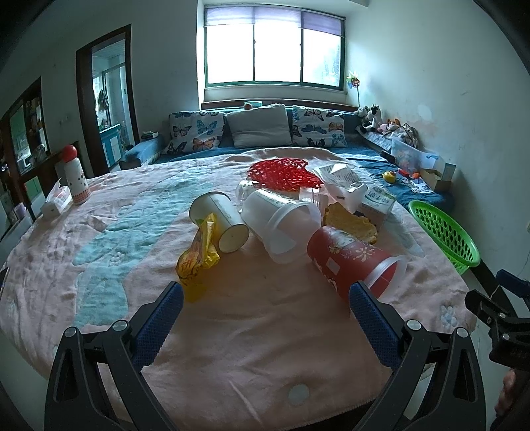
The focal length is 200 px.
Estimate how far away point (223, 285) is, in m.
0.252
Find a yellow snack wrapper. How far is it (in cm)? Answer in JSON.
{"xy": [201, 256], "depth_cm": 21.4}
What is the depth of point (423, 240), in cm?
31.3
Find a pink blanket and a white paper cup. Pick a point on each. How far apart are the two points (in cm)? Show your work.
Pink blanket: at (271, 350), depth ≈ 18.3 cm
White paper cup: at (231, 232), depth ≈ 27.6 cm
Difference in the image plane ≈ 13.1 cm
Depth difference = 27.6 − 18.3 = 9.3 cm
Straight-line distance = √(difference in the image plane² + depth difference²) = √(13.1² + 9.3²) = 16.1 cm
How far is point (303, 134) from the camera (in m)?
1.904
